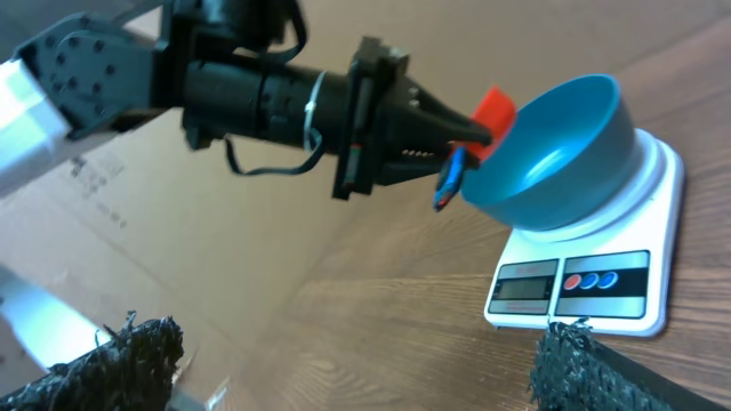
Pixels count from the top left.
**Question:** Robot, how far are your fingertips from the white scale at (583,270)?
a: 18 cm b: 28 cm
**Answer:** b: 28 cm

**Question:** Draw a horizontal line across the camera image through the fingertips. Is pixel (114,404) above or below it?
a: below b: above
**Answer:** a: below

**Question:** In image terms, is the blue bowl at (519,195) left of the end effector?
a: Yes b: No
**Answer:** b: No

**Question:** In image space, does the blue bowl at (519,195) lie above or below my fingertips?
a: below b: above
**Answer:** b: above

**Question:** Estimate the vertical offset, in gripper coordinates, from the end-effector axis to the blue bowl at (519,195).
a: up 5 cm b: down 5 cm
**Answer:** b: down 5 cm

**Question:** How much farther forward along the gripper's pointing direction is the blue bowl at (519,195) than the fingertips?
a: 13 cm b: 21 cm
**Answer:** b: 21 cm

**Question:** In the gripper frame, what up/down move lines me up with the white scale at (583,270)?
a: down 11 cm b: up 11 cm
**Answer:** a: down 11 cm

